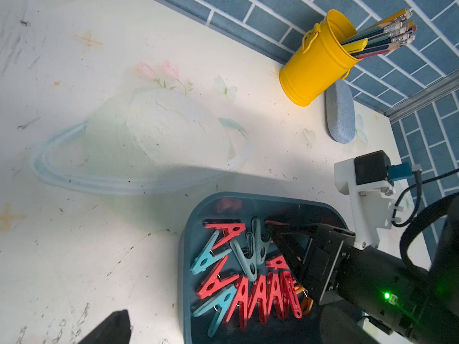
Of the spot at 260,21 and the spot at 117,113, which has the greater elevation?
spot at 260,21
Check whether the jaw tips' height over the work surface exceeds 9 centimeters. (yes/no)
Yes
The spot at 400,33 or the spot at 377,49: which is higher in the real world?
spot at 400,33
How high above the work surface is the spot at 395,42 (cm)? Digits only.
16.0
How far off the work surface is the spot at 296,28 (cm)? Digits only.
4.4
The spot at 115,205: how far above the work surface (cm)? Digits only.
0.0
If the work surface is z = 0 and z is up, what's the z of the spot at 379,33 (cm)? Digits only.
15.1
